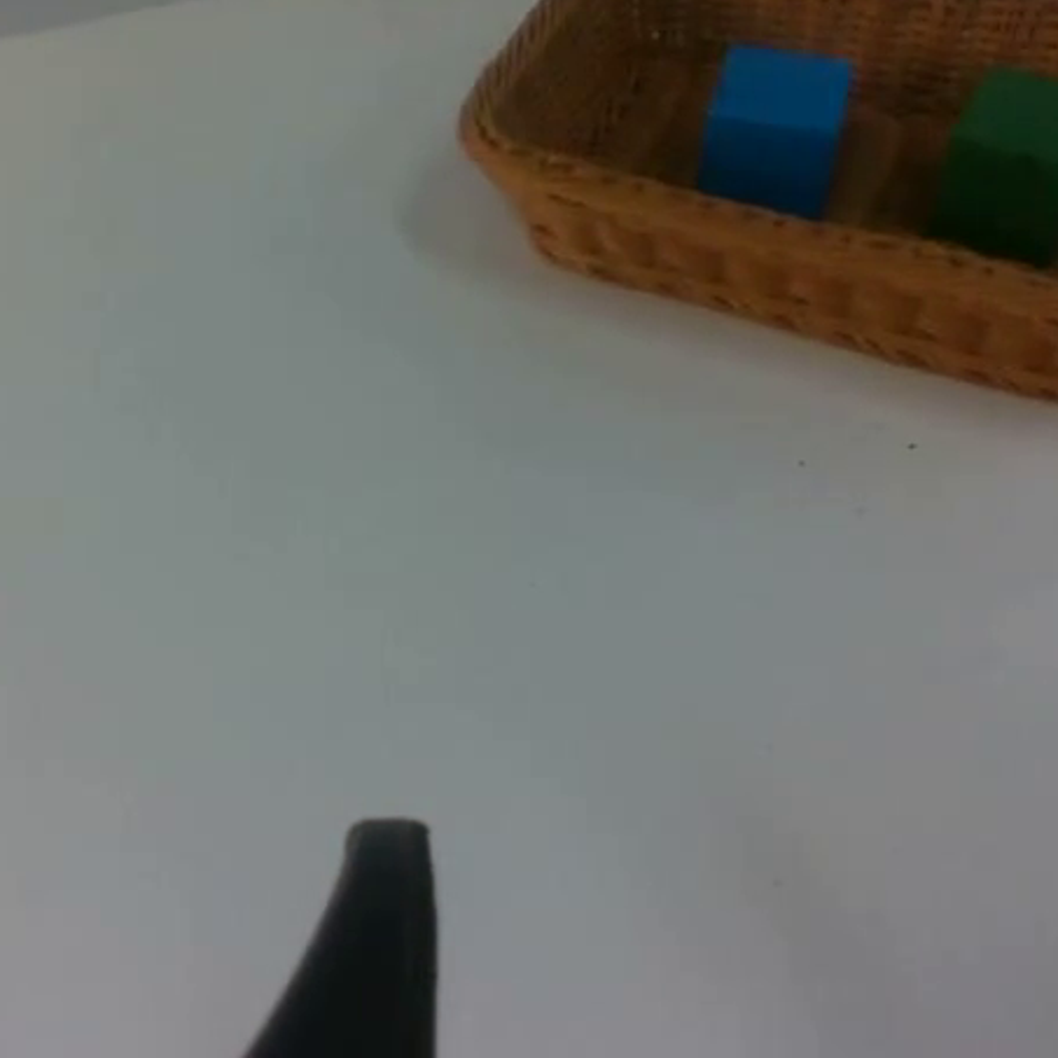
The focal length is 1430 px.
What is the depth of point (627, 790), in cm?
43.6
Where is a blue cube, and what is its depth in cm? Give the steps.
Position in the image: (774, 127)
Endpoints: (709, 112), (839, 142)
Size in the image = √((839 - 709)² + (142 - 112)²) = 133 px
Actual size ≈ 4.9 cm
Depth = focal length × actual size / size in the image = 1430 × 4.9 / 133 = 52.7 cm
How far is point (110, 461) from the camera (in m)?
0.53
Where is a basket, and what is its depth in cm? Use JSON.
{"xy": [746, 265], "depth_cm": 53.0}
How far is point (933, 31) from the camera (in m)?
0.60
